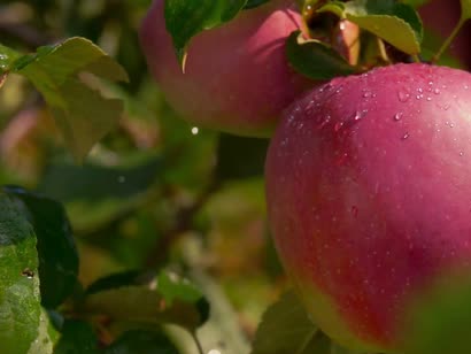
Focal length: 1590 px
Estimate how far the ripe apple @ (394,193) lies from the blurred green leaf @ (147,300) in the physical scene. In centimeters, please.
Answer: 13.5 centimeters
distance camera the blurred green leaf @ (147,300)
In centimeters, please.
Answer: 53.5 centimeters
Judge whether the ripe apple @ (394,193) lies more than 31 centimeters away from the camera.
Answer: yes
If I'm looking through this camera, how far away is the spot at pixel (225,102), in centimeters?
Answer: 49.6 centimeters
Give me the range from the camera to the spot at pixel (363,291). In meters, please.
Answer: 0.439 meters
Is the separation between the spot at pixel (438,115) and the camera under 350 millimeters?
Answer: no
